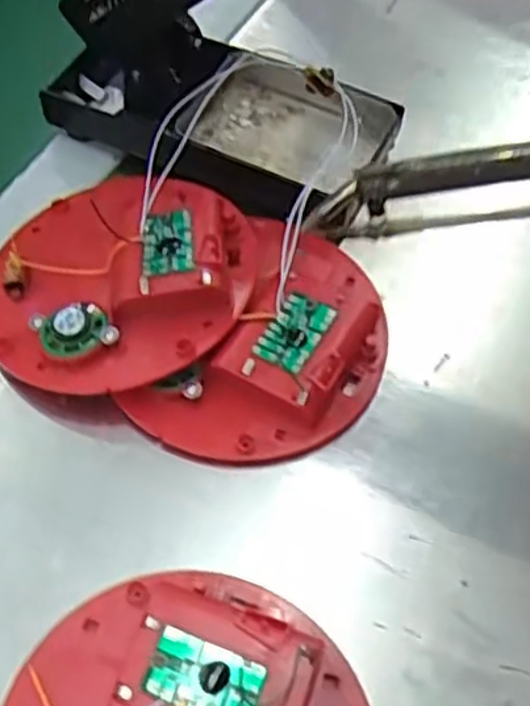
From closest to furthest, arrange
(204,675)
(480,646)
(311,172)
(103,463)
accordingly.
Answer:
(204,675), (480,646), (103,463), (311,172)

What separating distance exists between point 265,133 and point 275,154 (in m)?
0.01

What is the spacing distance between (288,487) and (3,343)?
0.13 metres

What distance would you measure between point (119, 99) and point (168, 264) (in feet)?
0.46

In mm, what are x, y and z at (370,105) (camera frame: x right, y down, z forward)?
(52, -123, 413)

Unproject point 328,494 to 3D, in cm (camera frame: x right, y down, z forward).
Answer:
(2.4, 5.5, 31.7)

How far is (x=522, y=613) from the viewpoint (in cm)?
29.7

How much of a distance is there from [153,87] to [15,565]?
250mm

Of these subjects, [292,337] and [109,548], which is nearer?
[109,548]

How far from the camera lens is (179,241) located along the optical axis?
1.112ft

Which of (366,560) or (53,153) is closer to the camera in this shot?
(366,560)

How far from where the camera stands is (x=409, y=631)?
0.29 metres

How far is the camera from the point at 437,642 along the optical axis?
289 mm

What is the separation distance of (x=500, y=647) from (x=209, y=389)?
0.14 m

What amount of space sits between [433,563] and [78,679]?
133 millimetres

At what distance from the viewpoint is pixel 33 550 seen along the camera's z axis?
298mm

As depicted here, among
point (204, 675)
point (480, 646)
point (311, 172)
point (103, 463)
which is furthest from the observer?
point (311, 172)

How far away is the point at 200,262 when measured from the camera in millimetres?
330

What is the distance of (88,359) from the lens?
32.8 cm

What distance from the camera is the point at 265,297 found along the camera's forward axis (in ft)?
1.12

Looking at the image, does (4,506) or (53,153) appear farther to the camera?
(53,153)

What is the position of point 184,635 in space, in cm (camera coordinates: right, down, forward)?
(-2.6, 9.1, 26.2)

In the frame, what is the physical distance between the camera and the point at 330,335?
33.1cm
